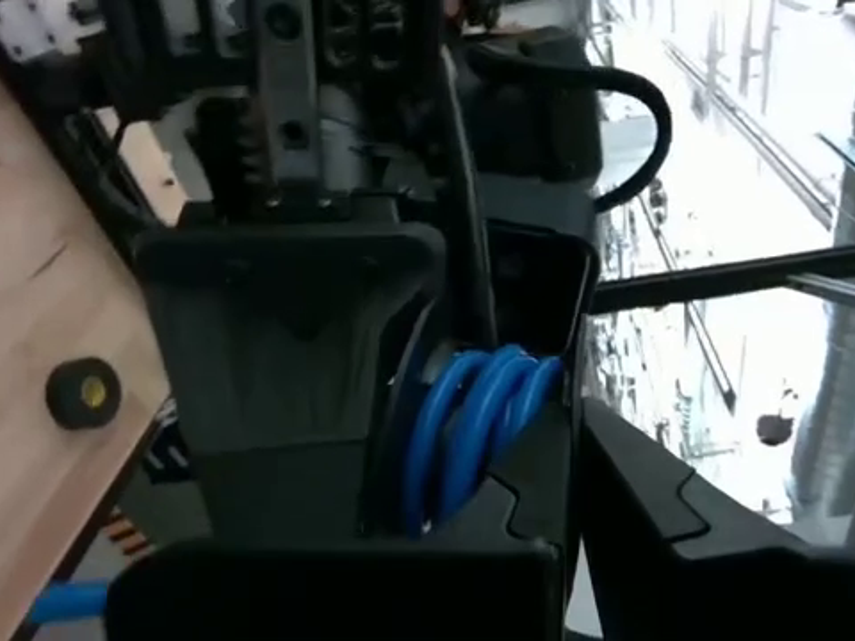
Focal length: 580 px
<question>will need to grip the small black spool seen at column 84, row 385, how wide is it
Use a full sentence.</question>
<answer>Side to side, the width of the small black spool seen at column 84, row 385 is about 7.6 centimetres.</answer>
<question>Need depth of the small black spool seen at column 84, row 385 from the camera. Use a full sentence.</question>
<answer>The small black spool seen at column 84, row 385 is at a depth of 60.4 centimetres.</answer>
